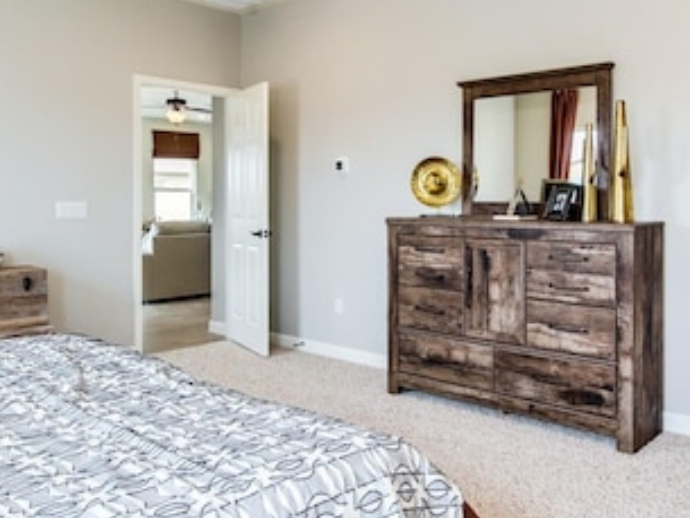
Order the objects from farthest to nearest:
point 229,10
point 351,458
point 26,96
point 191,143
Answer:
point 191,143, point 229,10, point 26,96, point 351,458

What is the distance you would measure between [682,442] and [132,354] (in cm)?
261

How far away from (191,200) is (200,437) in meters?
10.7

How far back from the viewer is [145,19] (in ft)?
17.0

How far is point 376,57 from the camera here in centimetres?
473

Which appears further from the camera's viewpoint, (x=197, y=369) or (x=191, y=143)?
(x=191, y=143)

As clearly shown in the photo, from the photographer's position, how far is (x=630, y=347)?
314cm

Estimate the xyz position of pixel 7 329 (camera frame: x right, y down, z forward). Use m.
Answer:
(-1.97, 0.39, 4.31)

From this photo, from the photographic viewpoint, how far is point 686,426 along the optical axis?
3425mm

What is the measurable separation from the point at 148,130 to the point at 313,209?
22.4 ft

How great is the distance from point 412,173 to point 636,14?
5.72ft

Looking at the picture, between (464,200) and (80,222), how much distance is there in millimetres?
2717

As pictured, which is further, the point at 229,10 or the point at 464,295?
the point at 229,10

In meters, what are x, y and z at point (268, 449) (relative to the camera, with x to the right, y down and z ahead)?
(-0.17, 0.42, 1.62)

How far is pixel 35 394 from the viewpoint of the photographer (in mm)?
2101

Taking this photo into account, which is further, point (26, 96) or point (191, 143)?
point (191, 143)

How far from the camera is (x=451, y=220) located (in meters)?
3.87

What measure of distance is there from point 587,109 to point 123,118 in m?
3.35

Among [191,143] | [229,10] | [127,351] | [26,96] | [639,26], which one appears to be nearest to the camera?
[127,351]

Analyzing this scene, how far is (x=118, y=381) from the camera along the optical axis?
223 cm

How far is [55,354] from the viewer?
2.58 meters

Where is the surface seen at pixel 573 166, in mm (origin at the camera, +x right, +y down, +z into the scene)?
(1294, -529, 3678)

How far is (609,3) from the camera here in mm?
3483
